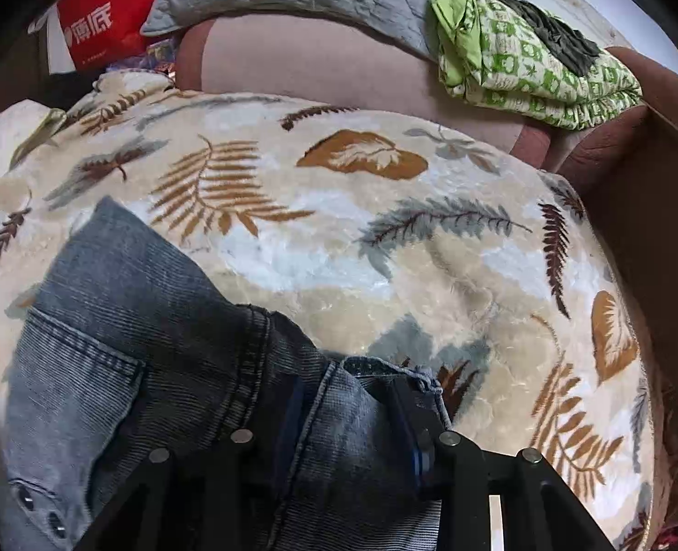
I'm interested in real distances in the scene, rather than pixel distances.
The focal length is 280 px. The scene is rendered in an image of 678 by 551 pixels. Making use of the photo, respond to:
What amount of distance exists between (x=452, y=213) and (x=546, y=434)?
0.209 meters

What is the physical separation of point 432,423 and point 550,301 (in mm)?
225

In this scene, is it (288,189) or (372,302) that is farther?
(288,189)

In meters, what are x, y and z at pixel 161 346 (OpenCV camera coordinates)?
(-0.068, 0.025, 0.090)

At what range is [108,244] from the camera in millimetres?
94

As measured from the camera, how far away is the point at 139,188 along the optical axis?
205mm

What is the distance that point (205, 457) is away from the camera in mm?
61

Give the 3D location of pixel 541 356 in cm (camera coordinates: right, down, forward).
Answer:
(13.4, 4.9, 14.6)

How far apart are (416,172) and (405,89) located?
0.237m

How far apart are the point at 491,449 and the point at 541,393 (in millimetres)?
53

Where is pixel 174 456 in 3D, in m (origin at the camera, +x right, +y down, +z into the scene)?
(-0.048, 0.050, 0.058)

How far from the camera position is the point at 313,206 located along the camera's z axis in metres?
0.222

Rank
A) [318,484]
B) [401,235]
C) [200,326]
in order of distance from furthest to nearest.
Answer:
1. [401,235]
2. [200,326]
3. [318,484]

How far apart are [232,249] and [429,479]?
171 millimetres

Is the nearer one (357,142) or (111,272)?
(111,272)

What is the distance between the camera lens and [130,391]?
78 mm

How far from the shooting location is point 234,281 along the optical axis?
6.56 inches

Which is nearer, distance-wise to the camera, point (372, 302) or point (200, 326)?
point (200, 326)

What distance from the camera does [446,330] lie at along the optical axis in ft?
0.572

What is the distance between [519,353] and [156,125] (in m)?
0.466

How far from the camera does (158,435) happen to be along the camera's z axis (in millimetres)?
72

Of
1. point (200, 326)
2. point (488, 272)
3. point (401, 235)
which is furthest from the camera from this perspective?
point (401, 235)

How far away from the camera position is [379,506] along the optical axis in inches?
2.86
